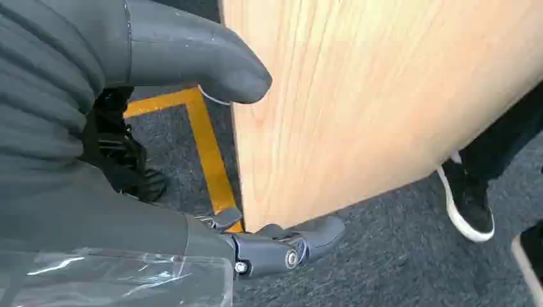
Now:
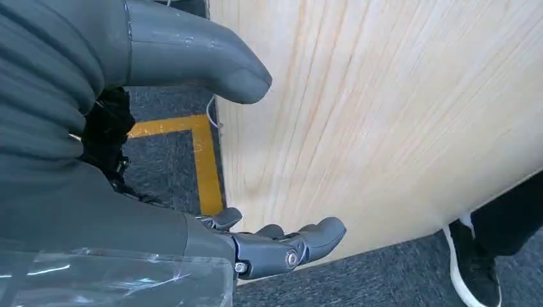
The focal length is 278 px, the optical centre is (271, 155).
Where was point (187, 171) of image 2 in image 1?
[187, 143]
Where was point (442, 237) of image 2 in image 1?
[436, 177]
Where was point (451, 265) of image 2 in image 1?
[447, 200]
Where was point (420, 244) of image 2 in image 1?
[417, 186]
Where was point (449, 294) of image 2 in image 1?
[447, 227]
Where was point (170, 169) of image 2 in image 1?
[169, 143]
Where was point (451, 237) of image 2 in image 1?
[444, 176]
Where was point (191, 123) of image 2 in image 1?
[184, 98]
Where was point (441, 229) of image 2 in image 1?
[435, 171]
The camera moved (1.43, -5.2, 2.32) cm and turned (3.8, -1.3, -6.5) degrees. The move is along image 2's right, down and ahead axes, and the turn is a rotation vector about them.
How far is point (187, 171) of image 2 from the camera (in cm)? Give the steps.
Match in image 1: (187, 143)
Lens distortion: small
Without the rotation = (187, 143) rotated by (-3.8, 1.3, 6.5) degrees = (195, 152)
Shift in y = 152 - 171 = -19 px
Pixels from centre = 152 - 155 = -3 px
Depth = (focal length · move down - pixels from centre · move ahead) / shift = (278 · (-5.2) - (-3) · 2.32) / (-19) = (-1445.6 - (-6.96)) / (-19) = -1438.64 / (-19) = 75.7 cm
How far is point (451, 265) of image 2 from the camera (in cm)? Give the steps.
Match in image 1: (447, 200)
Lens distortion: small
Without the rotation = (447, 200) rotated by (-3.8, 1.3, 6.5) degrees = (451, 241)
Shift in y = 241 - 265 = -24 px
Pixels from centre = 241 - 155 = 86 px
Depth = (focal length · move down - pixels from centre · move ahead) / shift = (278 · (-5.2) - 86 · 2.32) / (-24) = (-1445.6 - 199.52) / (-24) = -1645.12 / (-24) = 68.5 cm
